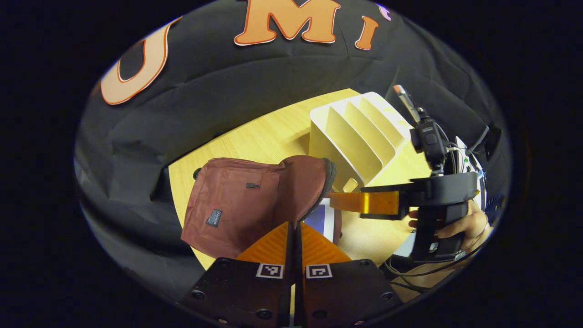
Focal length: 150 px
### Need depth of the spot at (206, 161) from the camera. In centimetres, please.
47.2 cm or so.

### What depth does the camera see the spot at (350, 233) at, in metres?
Maybe 0.348 m.

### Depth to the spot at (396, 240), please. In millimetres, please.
Depth: 317 mm.

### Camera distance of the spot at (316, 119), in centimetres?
Roughly 38.9 cm from the viewpoint.

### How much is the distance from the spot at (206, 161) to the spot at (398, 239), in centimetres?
Roughly 73.9 cm.

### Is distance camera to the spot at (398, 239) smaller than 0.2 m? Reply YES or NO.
NO

